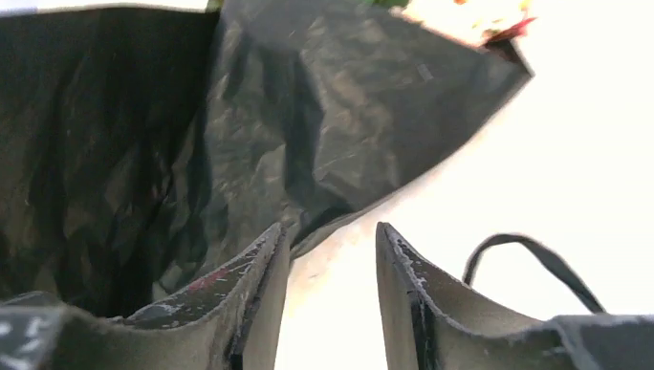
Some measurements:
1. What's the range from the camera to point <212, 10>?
About 36.8 centimeters
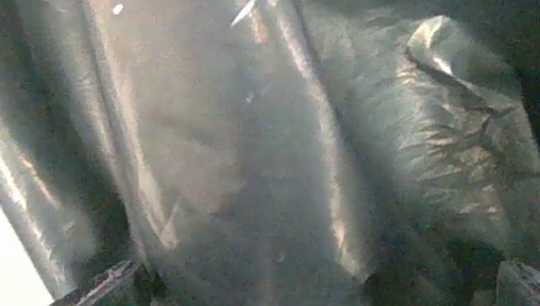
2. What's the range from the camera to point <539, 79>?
About 13.3 centimeters
